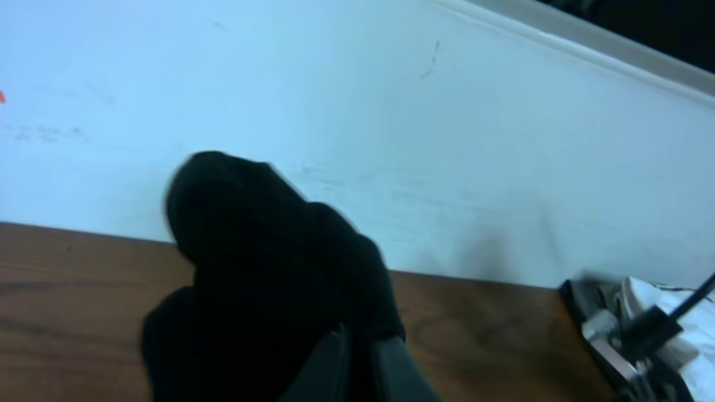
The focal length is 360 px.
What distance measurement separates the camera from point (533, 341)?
0.545 metres

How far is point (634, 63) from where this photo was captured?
379 millimetres

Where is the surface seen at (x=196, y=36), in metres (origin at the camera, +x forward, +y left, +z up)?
(0.302, 0.138, 0.139)

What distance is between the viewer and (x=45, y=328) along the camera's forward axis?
343 millimetres

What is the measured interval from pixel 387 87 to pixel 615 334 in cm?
27.6

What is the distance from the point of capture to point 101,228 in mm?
430

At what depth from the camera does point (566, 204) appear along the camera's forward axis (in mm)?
501

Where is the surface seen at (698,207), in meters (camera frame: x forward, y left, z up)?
(0.538, -0.507, -0.008)

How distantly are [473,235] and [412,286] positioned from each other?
11.7cm

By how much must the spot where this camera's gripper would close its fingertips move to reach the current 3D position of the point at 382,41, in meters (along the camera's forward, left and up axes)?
(0.230, -0.021, 0.177)

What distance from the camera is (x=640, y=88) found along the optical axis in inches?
15.37

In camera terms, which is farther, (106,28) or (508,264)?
(508,264)

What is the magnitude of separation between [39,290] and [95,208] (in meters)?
0.098

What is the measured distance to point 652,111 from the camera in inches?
16.20

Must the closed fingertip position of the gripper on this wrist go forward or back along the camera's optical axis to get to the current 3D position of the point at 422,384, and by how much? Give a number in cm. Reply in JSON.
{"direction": "back", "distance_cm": 3.7}

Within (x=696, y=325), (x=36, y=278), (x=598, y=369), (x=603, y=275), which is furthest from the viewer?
(x=603, y=275)

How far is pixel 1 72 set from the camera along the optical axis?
303 mm

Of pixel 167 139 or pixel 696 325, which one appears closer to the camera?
pixel 167 139

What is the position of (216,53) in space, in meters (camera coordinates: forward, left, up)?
(0.313, 0.125, 0.129)

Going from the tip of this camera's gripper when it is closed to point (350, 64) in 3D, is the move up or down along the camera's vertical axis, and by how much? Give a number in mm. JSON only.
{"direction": "up", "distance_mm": 161}

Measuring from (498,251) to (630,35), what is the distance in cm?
31.8

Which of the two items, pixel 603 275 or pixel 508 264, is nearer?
pixel 508 264

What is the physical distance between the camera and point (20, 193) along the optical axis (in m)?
0.385

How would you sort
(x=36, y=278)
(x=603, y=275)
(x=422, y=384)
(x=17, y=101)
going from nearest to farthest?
1. (x=422, y=384)
2. (x=17, y=101)
3. (x=36, y=278)
4. (x=603, y=275)

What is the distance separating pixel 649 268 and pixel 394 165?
21.69 inches

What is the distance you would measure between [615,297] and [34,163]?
773 mm

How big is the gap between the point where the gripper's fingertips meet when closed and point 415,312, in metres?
0.438
